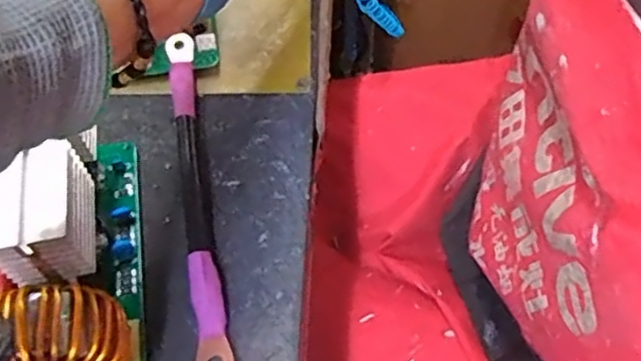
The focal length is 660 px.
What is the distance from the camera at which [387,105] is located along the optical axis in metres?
0.52

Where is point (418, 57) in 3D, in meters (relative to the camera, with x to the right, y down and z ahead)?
(0.132, -0.166, 0.895)

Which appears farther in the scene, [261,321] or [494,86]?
[494,86]

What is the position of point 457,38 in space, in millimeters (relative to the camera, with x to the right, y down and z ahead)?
(184, -190, 888)

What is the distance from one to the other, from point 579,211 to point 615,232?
0.04 metres

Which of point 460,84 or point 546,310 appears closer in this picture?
point 546,310

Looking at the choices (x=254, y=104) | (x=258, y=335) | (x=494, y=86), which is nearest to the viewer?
(x=258, y=335)

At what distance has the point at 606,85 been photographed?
9.25 inches

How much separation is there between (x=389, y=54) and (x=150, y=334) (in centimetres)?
64.8

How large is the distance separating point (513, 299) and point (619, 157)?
0.413 feet

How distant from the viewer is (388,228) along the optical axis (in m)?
0.49

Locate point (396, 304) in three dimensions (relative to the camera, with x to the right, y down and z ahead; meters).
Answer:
(0.052, 0.083, 0.448)

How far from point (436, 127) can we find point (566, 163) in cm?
20.9

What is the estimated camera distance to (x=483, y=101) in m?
0.50

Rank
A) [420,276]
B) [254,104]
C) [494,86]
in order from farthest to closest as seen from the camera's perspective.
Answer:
1. [494,86]
2. [420,276]
3. [254,104]

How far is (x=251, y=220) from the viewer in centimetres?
32.8

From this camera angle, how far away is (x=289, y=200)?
334 millimetres

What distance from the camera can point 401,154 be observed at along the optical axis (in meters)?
0.50

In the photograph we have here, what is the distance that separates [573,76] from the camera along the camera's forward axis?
25.2cm

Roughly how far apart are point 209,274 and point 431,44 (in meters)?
0.66

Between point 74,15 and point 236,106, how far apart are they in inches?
7.56

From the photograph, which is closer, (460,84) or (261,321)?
(261,321)

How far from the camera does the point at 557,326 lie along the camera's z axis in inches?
11.85
